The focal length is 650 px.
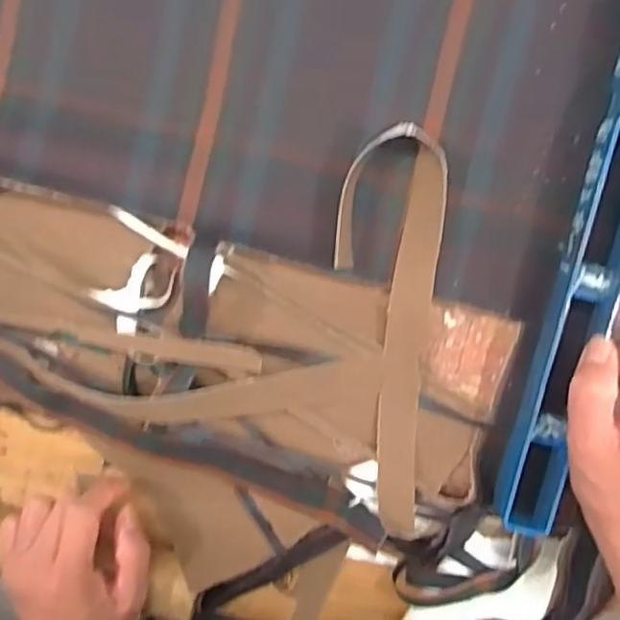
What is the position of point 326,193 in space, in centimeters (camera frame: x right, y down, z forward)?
(1.0, -7.3, 40.4)

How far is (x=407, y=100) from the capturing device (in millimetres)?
395

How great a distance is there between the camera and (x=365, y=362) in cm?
42.3

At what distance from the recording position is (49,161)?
0.402m

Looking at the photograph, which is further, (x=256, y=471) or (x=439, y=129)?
(x=256, y=471)

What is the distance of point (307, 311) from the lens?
0.414 m

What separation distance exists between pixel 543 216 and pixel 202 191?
21.2 cm

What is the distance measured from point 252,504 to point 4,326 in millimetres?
206

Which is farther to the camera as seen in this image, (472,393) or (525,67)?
(472,393)

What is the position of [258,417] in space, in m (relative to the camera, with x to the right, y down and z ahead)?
(-0.034, 0.071, 0.427)

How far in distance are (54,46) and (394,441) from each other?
1.094ft

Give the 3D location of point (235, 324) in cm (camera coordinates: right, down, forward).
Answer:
(-4.8, 1.0, 42.2)

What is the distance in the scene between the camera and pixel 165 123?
40.7 cm

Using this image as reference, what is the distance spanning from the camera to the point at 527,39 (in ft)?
1.255

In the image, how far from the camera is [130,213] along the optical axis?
40.3 centimetres

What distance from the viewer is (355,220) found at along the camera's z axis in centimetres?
40.6

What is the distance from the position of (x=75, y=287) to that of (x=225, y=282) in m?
0.096

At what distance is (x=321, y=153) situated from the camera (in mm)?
400

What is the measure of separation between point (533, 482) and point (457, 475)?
48 mm

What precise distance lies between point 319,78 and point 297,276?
122 millimetres
